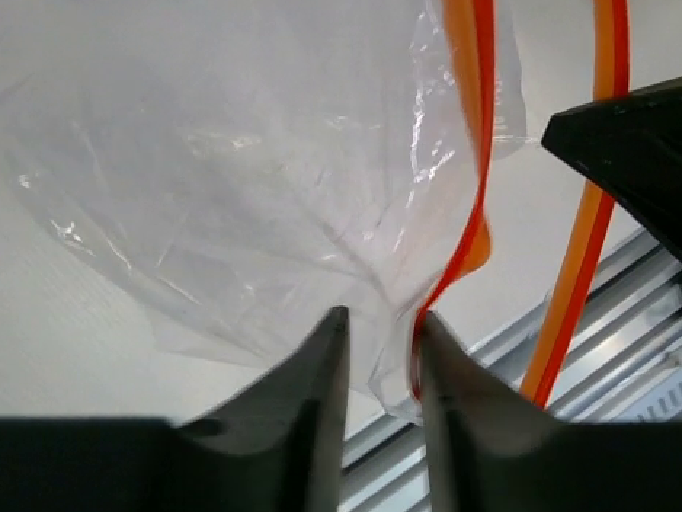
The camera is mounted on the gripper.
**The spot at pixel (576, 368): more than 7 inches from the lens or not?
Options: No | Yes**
Yes

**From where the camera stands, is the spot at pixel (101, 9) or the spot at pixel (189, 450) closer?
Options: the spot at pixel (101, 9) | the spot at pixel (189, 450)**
the spot at pixel (189, 450)

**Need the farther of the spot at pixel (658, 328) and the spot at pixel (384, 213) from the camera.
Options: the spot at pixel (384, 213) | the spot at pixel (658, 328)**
the spot at pixel (658, 328)

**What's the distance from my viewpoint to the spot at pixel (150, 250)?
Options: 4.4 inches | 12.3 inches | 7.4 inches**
12.3 inches

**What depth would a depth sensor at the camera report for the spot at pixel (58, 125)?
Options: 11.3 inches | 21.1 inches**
11.3 inches

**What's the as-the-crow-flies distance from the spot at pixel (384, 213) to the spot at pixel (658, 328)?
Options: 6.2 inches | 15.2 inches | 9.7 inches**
9.7 inches

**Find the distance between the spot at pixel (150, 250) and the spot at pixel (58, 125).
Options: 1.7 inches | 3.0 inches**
3.0 inches

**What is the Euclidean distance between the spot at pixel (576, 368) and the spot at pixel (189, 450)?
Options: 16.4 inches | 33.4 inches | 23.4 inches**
16.4 inches

